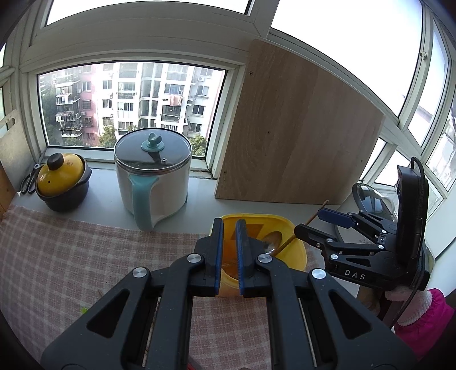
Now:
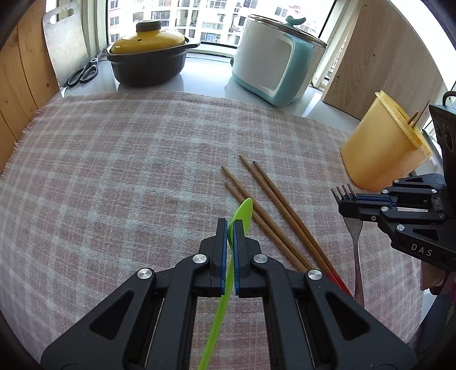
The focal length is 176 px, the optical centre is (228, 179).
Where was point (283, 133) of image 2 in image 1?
[146, 258]
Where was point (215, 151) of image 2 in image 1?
[96, 277]
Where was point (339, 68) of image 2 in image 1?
[223, 163]
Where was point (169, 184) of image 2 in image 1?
[75, 295]
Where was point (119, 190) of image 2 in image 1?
[55, 295]
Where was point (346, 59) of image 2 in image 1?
[229, 153]
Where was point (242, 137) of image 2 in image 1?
[114, 265]
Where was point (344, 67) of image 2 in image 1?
[230, 161]
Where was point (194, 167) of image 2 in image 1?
[86, 287]
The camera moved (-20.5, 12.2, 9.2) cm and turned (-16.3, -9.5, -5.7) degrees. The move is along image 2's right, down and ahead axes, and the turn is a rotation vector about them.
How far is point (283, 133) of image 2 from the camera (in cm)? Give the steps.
In image 1: (146, 258)
Lens distortion: too large to triangulate
Depth ≈ 25.9 cm
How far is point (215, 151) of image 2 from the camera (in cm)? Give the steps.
In image 1: (96, 277)
Lens distortion: too large to triangulate
Depth ≈ 21.2 cm
